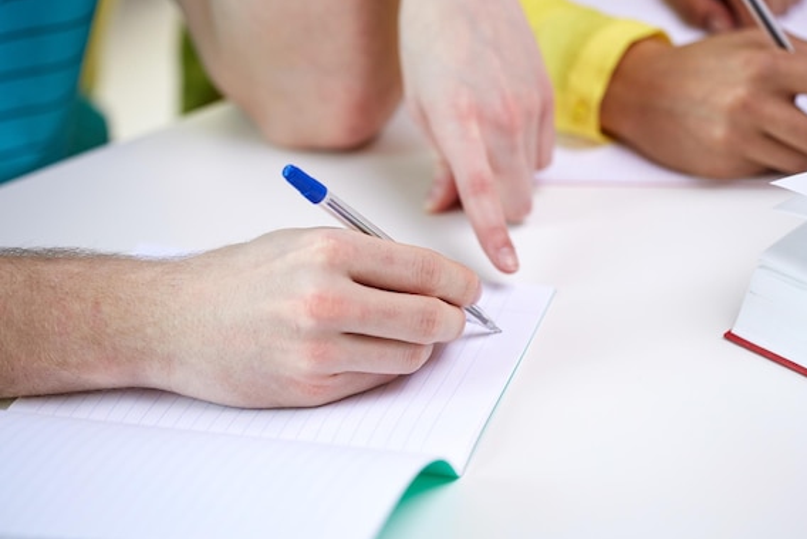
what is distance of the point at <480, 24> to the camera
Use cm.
73.4 cm.
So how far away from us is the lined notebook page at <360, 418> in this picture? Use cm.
58.3 cm.
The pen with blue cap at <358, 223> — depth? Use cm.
61.4 cm.
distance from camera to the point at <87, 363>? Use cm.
59.6 cm.
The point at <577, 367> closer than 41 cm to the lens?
No.
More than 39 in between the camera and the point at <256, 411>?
No.
